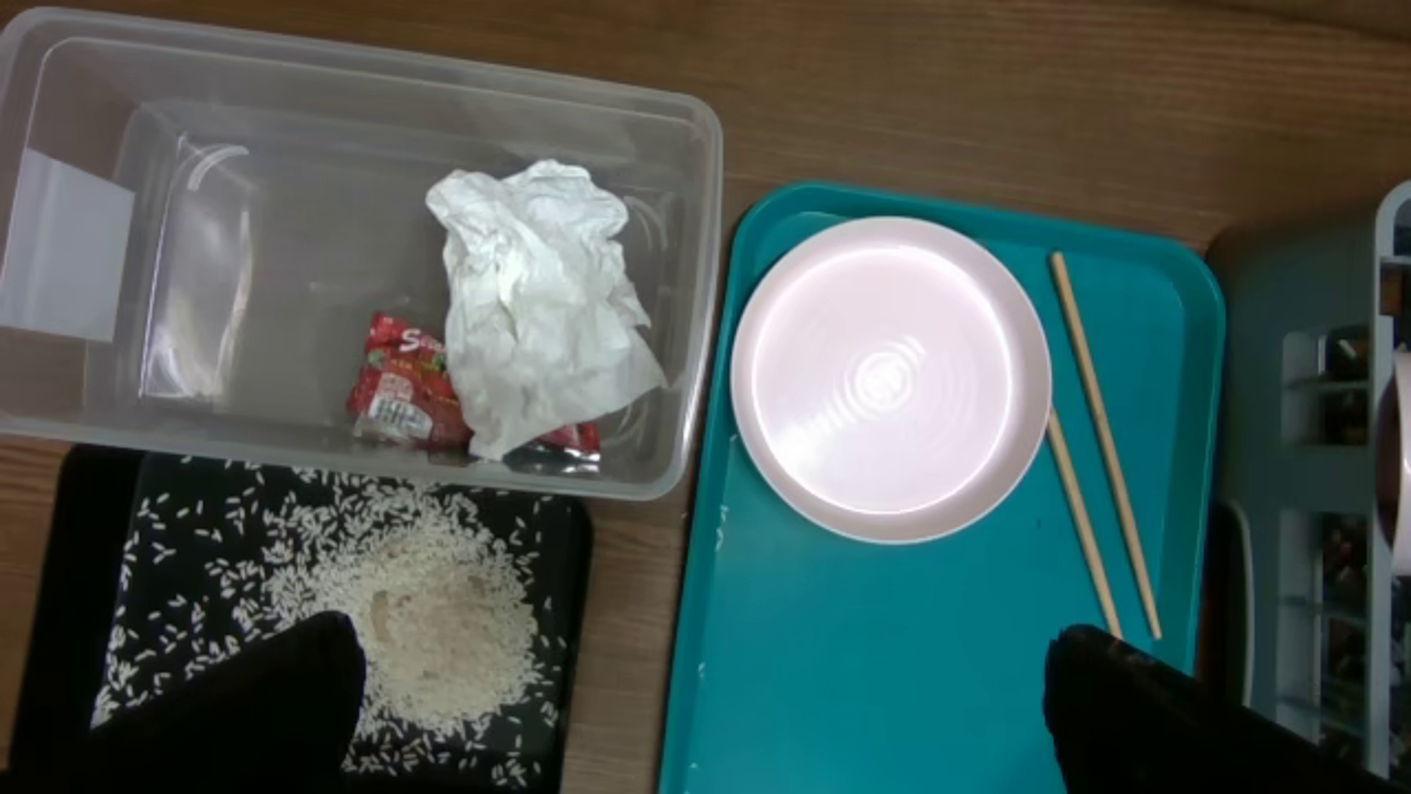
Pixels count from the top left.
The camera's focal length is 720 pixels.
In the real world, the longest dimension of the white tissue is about 13.7 centimetres.
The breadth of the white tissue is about 9.7 centimetres.
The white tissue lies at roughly 37.5 centimetres from the camera.
